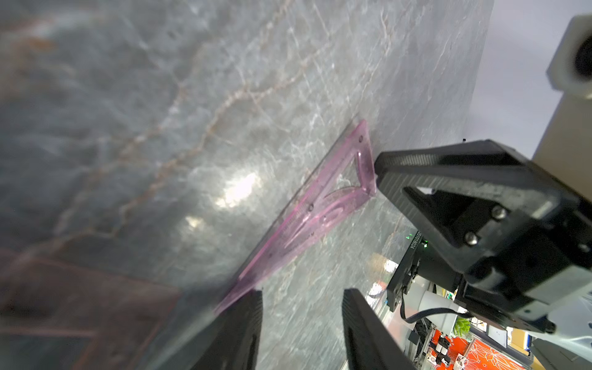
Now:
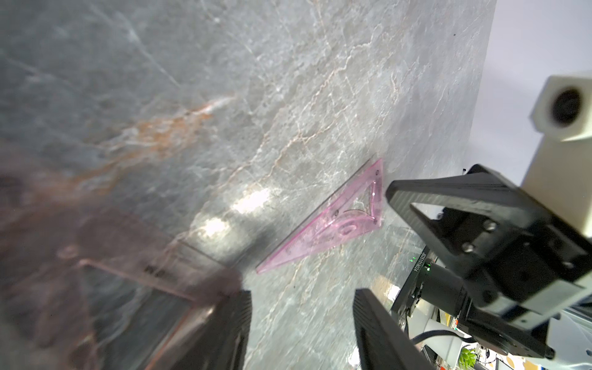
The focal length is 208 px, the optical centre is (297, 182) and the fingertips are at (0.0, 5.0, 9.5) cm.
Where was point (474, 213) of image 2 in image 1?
[480, 198]
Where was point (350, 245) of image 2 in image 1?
[335, 231]
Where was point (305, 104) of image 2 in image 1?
[249, 40]
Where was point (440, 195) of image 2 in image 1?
[439, 177]
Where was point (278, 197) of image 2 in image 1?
[222, 180]
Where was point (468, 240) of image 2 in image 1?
[472, 230]
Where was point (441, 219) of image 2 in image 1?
[441, 203]
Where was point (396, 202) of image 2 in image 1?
[387, 185]
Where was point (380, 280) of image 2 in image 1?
[373, 263]
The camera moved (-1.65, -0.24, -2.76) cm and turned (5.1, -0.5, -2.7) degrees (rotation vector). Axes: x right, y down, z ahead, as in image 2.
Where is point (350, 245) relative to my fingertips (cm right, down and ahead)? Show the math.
Same point in image 1: (335, 231)
Lens distortion: small
Corrected for the turn = (335, 231) rotated by (-5.1, 0.5, 2.7) degrees = (335, 253)
Shift in x = 335 - 350 = -15 px
Pixels from centre = 335 - 297 = 38 px
Depth = (focal length · move right - pixels from centre · move ahead) / shift = (208 · (-1.65) - 38 · (-2.76)) / (-15) = (-343.2 - (-104.88)) / (-15) = -238.32 / (-15) = 15.9 cm
Right of the camera ≈ 4.0 cm
Down from the camera ≈ 4.5 cm
Offset = (right, down, depth) - fingertips = (4.0, 4.5, 15.9) - (0.0, 5.0, 9.5) = (4.0, -0.5, 6.4) cm
Between the fingers? no
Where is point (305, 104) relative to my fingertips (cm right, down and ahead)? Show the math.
Same point in image 1: (249, 40)
Lens distortion: small
Corrected for the turn = (249, 40) rotated by (-5.1, 0.5, 2.7) degrees = (259, 64)
Shift in x = 259 - 305 = -46 px
Pixels from centre = 259 - 297 = -38 px
Depth = (focal length · move right - pixels from centre · move ahead) / shift = (208 · (-1.65) - (-38) · (-2.76)) / (-46) = (-343.2 - 104.88) / (-46) = -448.08 / (-46) = 9.7 cm
Right of the camera ≈ 0.4 cm
Down from the camera ≈ -3.4 cm
Offset = (right, down, depth) - fingertips = (0.4, -3.4, 9.7) - (0.0, 5.0, 9.5) = (0.4, -8.4, 0.2) cm
Between the fingers? no
